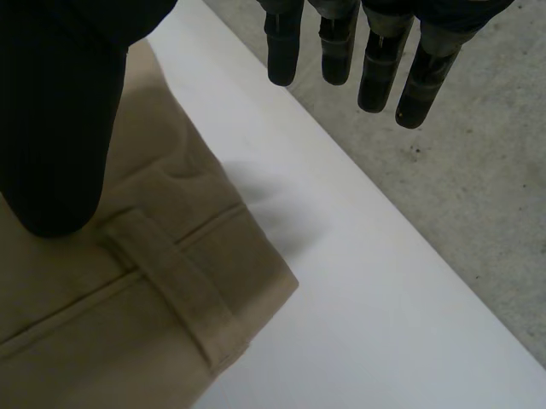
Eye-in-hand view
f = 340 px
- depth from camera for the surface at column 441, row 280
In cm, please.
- 42.6 cm.
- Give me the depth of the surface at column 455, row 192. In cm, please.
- 46.1 cm.
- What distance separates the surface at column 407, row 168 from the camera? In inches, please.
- 19.2 in.
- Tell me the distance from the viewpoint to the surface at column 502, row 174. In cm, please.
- 43.1 cm.
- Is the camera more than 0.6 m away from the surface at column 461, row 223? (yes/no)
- No.
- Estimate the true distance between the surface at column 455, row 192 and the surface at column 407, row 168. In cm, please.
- 7.3 cm.
